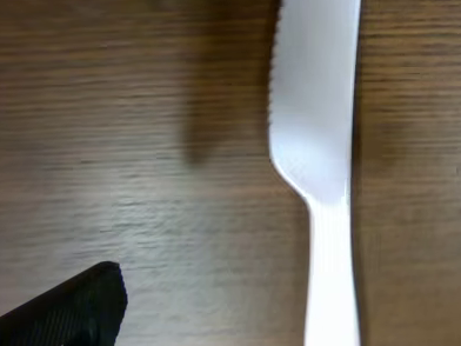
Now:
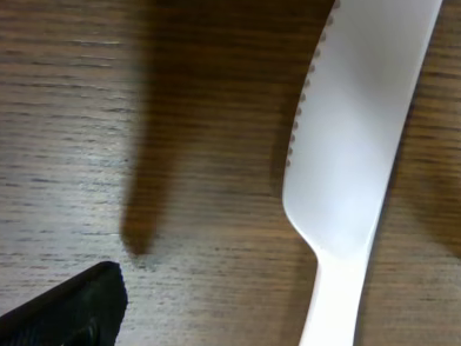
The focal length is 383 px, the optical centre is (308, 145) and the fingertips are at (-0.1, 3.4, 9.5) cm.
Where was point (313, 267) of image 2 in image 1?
[309, 219]
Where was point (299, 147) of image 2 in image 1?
[275, 107]
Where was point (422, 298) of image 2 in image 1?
[409, 238]
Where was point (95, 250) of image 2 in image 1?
[132, 219]
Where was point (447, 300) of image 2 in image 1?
[432, 238]
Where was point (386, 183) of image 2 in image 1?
[352, 133]
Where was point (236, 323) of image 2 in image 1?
[254, 277]
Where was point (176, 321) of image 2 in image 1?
[203, 281]
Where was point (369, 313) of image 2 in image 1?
[364, 259]
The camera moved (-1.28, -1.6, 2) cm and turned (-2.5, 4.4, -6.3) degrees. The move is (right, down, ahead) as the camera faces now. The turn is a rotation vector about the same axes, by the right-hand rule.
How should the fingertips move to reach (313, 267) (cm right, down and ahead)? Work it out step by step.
Same point in image 1: (309, 219)
Lens distortion: small
With the camera's turn undone = (309, 219) rotated by (2.5, -4.4, 6.3) degrees = (272, 200)
Shift in y = 200 - 267 = -67 px
Pixels from centre = 200 - 145 = 55 px
Depth = (focal length × move down - pixels from centre × move ahead) / shift = (383 × (-1.6) - 55 × 2) / (-67) = (-612.8 - 110) / (-67) = -722.8 / (-67) = 10.8 cm
Right of the camera = (x - centre x) × depth / focal length = (313 - 308) × 10.8 / 383 = 0.1 cm
Down from the camera = (y - centre y) × depth / focal length = (267 - 145) × 10.8 / 383 = 3.4 cm
Offset = (right, down, depth) - fingertips = (0.1, 3.4, 10.8) - (-0.1, 3.4, 9.5) = (0.2, 0.0, 1.3) cm
If I closed now, would that point be between the fingertips? maybe
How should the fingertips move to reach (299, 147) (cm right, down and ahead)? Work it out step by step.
Same point in image 1: (275, 107)
Lens distortion: small
With the camera's turn undone = (275, 107) rotated by (2.5, -4.4, 6.3) degrees = (250, 85)
Shift in y = 85 - 147 = -62 px
Pixels from centre = 85 - 145 = -60 px
Depth = (focal length × move down - pixels from centre × move ahead) / shift = (383 × (-1.6) - (-60) × 2) / (-62) = (-612.8 - (-120)) / (-62) = -492.8 / (-62) = 7.9 cm
Right of the camera = (x - centre x) × depth / focal length = (299 - 308) × 7.9 / 383 = -0.2 cm
Down from the camera = (y - centre y) × depth / focal length = (147 - 145) × 7.9 / 383 = 0.0 cm
Offset = (right, down, depth) - fingertips = (-0.2, 0.0, 7.9) - (-0.1, 3.4, 9.5) = (-0.1, -3.4, -1.6) cm
If I closed now, would that point be between the fingertips? no
